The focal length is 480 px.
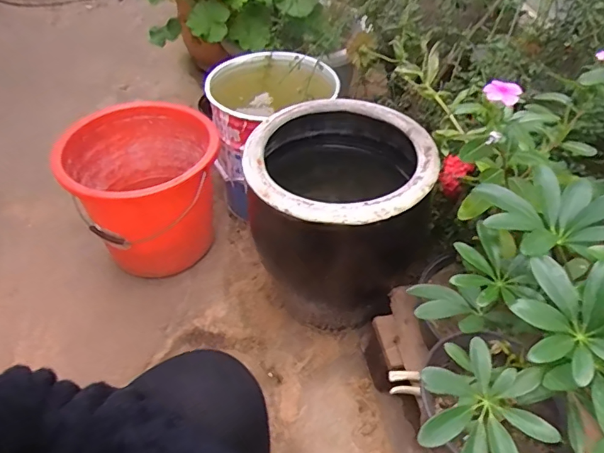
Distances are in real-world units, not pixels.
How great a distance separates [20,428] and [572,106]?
0.704 meters

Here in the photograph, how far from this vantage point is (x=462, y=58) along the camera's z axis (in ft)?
3.071

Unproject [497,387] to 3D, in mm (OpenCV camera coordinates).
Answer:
(176, 146, 432)

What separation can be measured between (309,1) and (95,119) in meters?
0.593

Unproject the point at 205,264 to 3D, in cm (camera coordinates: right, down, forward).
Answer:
(-22.9, 9.0, 113.5)

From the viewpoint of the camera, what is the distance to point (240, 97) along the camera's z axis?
51.51 inches

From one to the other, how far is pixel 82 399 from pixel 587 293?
414mm

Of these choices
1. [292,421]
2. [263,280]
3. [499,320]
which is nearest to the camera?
[499,320]

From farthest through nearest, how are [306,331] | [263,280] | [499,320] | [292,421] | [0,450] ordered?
[263,280] → [306,331] → [292,421] → [499,320] → [0,450]

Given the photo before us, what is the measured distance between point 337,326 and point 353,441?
0.221m

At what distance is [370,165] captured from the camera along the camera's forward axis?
982mm

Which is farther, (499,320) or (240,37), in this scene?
(240,37)

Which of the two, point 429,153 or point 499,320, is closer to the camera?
point 499,320

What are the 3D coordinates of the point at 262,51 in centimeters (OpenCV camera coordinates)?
(-9.6, -42.5, 116.5)

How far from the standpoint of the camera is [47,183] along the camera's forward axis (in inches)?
44.51

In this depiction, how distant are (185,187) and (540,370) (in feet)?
2.121

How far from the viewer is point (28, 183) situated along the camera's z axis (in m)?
1.125

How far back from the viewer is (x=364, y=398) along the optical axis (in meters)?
0.912

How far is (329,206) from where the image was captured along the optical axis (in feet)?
2.368

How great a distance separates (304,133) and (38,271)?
0.662 meters

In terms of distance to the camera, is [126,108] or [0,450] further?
[126,108]

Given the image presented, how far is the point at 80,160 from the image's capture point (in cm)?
101.1

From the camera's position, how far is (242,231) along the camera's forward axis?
3.997 feet
